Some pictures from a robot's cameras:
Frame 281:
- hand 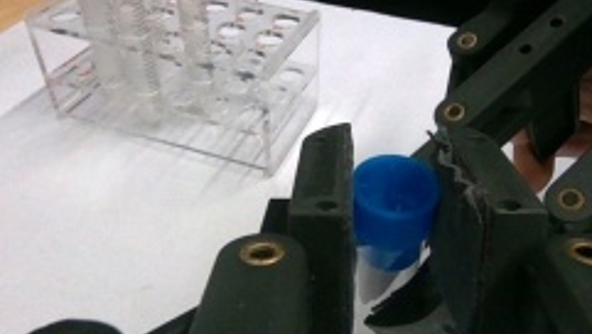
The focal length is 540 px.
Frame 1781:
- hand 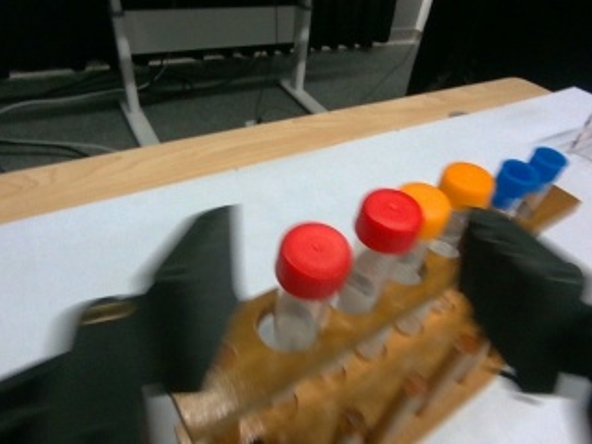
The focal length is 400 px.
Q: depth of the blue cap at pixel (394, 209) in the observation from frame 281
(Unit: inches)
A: 3.8 inches
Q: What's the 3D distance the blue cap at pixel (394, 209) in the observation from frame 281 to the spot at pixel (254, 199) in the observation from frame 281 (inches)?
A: 8.5 inches
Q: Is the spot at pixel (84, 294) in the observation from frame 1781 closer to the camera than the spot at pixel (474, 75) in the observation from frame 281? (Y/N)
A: N
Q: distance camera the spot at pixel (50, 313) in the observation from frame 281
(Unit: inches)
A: 10.0 inches
